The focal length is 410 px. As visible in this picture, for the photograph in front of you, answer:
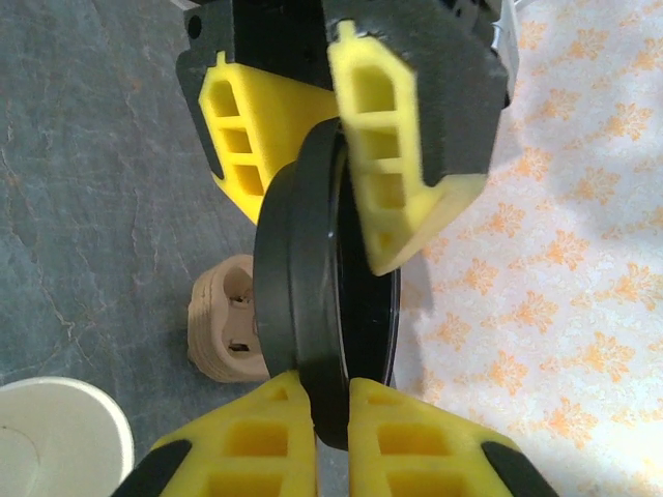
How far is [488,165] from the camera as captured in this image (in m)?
0.112

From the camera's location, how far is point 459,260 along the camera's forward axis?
645 millimetres

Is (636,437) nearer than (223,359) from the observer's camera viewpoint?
No

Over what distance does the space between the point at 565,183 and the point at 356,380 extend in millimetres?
592

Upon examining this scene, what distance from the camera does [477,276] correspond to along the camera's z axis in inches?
24.41

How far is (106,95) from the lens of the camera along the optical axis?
411mm

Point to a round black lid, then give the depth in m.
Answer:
(312, 300), 0.082 m

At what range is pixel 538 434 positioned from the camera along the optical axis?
1.706 feet

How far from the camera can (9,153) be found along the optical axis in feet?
1.060

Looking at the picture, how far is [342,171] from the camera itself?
0.316 ft

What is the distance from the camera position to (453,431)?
6.7 centimetres

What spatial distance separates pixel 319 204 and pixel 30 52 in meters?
0.426

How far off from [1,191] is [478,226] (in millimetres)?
585

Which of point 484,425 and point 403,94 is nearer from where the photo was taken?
point 403,94

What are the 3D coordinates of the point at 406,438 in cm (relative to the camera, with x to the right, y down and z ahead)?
(1.3, 3.4, 7.1)

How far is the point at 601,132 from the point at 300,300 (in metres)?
0.627

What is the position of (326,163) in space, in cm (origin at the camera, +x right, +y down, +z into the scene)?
(-0.2, -1.8, 9.1)

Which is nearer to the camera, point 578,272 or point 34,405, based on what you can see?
point 34,405
